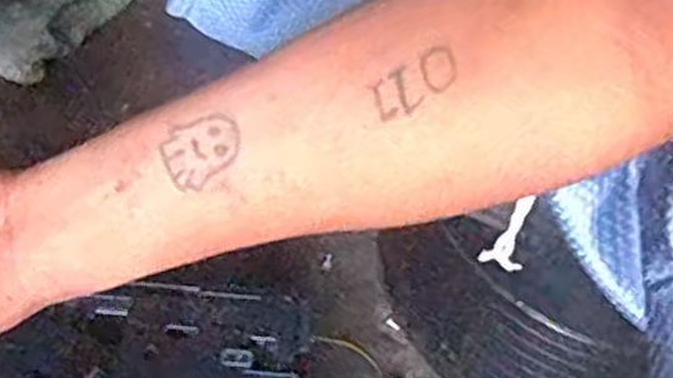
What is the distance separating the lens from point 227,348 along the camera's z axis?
44.6 cm

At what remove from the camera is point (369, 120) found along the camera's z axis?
296 mm

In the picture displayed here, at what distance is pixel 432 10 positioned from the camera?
0.300 m

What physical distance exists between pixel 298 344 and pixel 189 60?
40.9 cm

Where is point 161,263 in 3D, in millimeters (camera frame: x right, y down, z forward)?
(-69, 29, 342)

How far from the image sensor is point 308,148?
0.996 feet

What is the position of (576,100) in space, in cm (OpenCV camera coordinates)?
(6.7, -2.4, 27.5)

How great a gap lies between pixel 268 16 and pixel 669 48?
246 millimetres

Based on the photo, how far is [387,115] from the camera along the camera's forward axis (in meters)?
0.294

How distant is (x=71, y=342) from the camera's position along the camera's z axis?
43.1 centimetres

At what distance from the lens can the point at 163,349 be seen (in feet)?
1.438

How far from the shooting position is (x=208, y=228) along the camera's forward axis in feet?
1.066

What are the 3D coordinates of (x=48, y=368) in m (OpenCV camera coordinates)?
(-0.144, 0.089, 0.419)

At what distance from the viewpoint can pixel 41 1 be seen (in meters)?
0.732

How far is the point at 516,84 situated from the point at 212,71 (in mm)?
556
